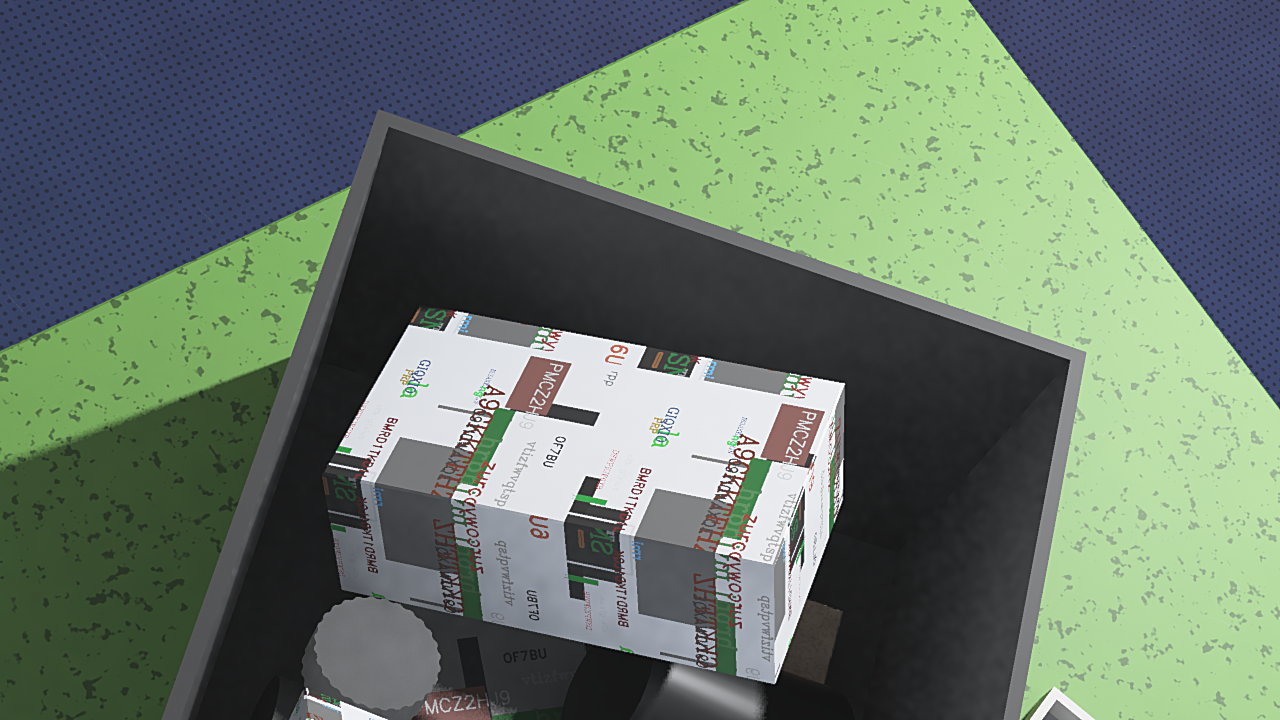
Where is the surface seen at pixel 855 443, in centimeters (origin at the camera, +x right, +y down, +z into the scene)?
(9.6, 3.7, 114.1)

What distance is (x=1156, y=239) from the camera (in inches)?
93.04

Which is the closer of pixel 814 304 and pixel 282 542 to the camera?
pixel 814 304

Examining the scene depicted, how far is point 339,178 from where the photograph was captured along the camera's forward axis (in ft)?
7.189

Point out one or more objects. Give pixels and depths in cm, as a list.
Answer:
- box (590, 490): 95.9 cm

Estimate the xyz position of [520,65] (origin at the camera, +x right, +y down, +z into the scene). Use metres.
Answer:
(-0.106, -0.261, 2.282)

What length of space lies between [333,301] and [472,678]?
0.179 metres

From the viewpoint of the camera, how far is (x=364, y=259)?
1.104 metres

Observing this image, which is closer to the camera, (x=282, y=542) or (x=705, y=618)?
(x=705, y=618)

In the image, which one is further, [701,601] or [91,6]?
[91,6]

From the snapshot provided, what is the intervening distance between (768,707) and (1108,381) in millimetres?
318

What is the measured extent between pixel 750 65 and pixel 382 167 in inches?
13.52

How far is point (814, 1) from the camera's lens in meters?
1.356

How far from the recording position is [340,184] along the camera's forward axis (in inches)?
86.18

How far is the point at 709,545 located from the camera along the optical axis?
0.935 m

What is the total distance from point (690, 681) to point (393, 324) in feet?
0.711

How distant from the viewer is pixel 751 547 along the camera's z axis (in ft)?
3.063

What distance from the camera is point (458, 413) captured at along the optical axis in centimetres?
99.2
